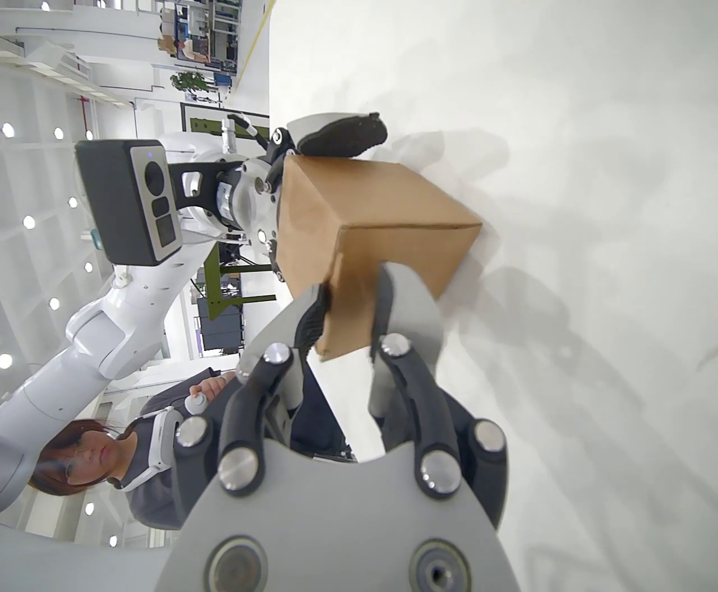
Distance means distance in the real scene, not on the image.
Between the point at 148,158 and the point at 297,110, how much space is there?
1.017 feet

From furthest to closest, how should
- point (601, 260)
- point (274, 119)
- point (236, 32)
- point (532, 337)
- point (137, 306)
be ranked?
point (236, 32)
point (274, 119)
point (137, 306)
point (532, 337)
point (601, 260)

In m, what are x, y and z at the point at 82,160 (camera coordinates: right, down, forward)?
(-0.131, -0.057, 0.117)

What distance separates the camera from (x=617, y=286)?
0.298 feet

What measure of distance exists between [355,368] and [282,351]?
237 mm

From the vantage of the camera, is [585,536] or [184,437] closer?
[184,437]

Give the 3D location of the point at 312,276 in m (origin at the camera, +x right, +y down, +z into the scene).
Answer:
(-0.022, -0.002, 0.139)

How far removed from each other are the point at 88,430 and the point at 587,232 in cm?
104.4

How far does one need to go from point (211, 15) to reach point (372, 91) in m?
5.411

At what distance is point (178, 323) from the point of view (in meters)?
5.102

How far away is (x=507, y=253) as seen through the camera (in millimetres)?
130

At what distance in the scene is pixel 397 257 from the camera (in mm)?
129

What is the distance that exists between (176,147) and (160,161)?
131 mm

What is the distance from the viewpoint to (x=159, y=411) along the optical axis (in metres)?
0.749

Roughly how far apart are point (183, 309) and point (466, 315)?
5953mm

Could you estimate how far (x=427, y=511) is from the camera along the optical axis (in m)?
0.050

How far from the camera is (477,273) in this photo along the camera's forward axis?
147mm

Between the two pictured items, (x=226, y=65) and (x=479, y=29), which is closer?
(x=479, y=29)

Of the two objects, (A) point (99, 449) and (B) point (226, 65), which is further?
(B) point (226, 65)

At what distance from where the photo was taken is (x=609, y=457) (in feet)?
0.308

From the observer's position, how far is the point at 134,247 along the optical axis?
0.452 feet

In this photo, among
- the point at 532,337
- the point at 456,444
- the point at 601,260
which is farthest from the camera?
the point at 532,337

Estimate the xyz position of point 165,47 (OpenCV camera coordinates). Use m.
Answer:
(-2.943, -3.632, 3.807)
